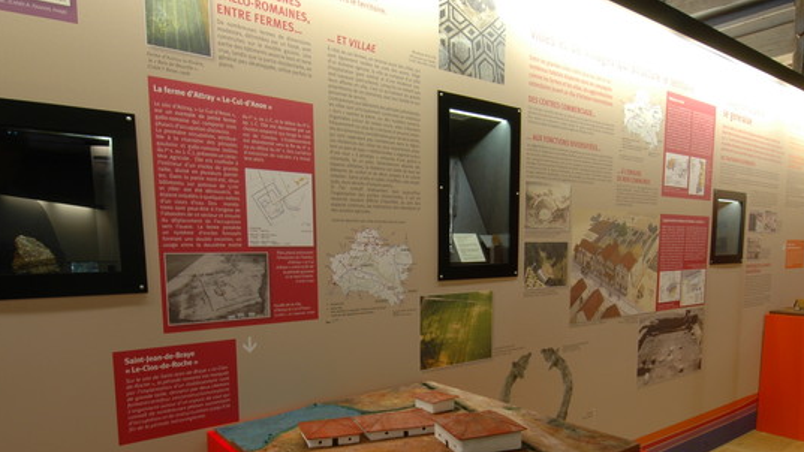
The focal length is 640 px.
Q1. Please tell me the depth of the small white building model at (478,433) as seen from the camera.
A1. That's 1.48 meters.

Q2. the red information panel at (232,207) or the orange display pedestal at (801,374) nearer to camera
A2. Closer: the red information panel

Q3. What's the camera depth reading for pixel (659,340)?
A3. Approximately 3.19 meters.

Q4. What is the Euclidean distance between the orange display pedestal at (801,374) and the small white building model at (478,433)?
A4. It comes to 3.33 meters.

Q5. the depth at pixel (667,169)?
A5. It's roughly 3.07 meters from the lens.

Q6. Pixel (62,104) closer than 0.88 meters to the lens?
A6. No

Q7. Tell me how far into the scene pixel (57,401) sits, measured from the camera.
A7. About 1.57 meters from the camera.

